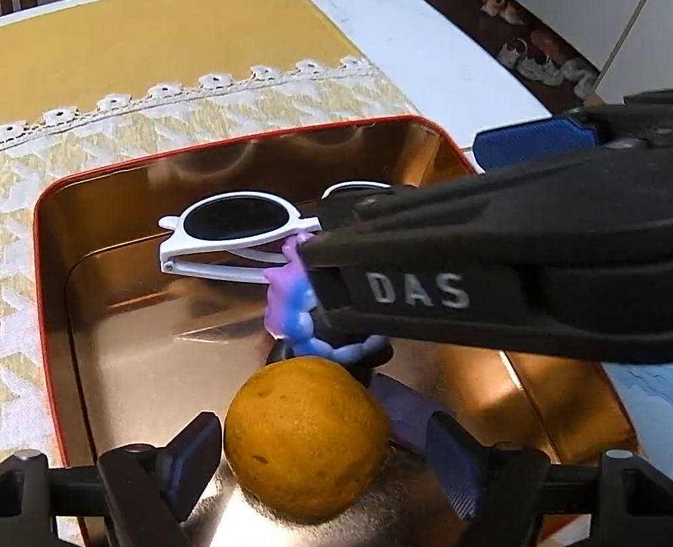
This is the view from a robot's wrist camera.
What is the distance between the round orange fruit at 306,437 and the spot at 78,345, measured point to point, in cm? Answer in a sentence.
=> Taking depth into account, the round orange fruit at 306,437 and the spot at 78,345 are 11.7 cm apart.
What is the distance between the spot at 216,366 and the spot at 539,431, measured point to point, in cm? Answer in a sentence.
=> Taking depth into account, the spot at 216,366 and the spot at 539,431 are 14.7 cm apart.
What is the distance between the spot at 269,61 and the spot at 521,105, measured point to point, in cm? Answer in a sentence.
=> Taking depth into account, the spot at 269,61 and the spot at 521,105 are 20.3 cm apart.
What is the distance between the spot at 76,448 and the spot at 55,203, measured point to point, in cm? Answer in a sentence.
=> Taking depth into account, the spot at 76,448 and the spot at 55,203 are 9.5 cm apart.
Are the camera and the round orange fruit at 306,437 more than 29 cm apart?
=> No
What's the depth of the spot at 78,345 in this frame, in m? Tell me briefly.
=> The spot at 78,345 is at a depth of 0.195 m.
